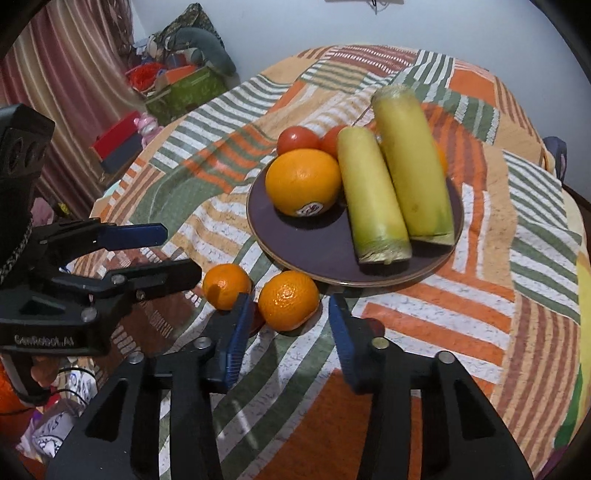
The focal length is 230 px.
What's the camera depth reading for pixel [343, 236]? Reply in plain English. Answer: From the look of it, pixel [343, 236] is 171 mm from the camera.
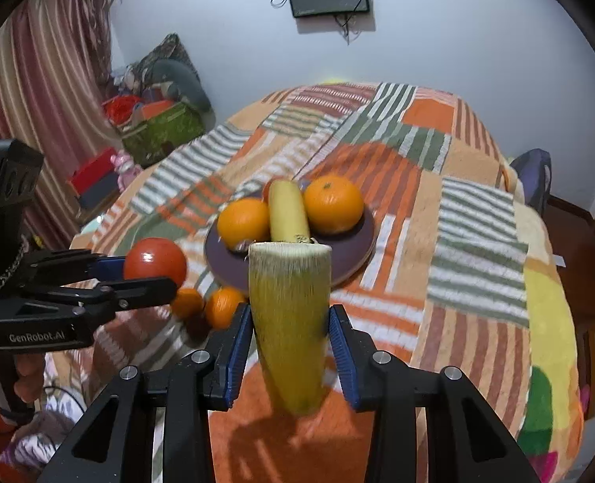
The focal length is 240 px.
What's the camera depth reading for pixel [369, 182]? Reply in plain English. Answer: From the look of it, pixel [369, 182] is 325 mm from the camera.
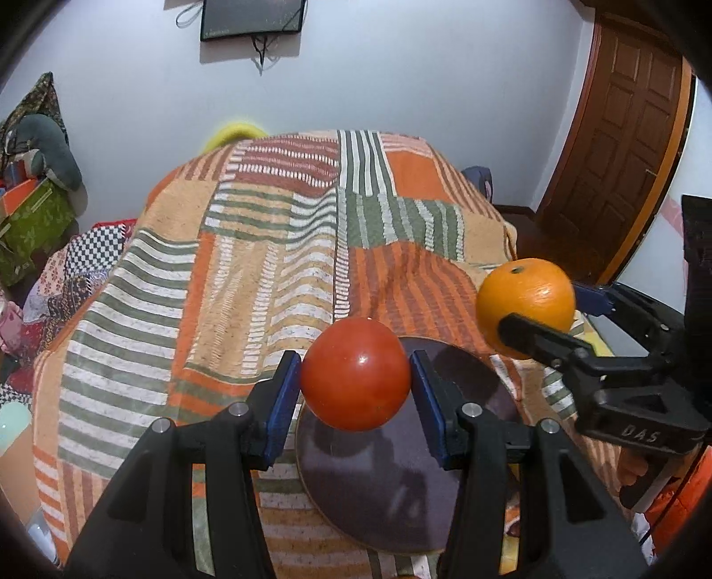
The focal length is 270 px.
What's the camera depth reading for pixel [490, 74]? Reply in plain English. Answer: From the look of it, pixel [490, 74] is 1005 mm from the camera.
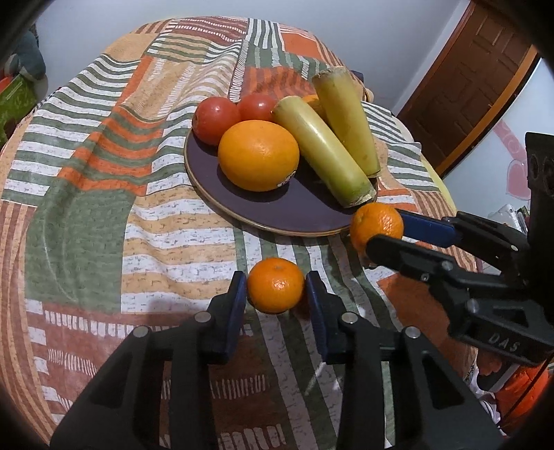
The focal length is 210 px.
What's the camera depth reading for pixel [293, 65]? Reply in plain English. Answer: From the look of it, pixel [293, 65] is 322 mm from the camera.
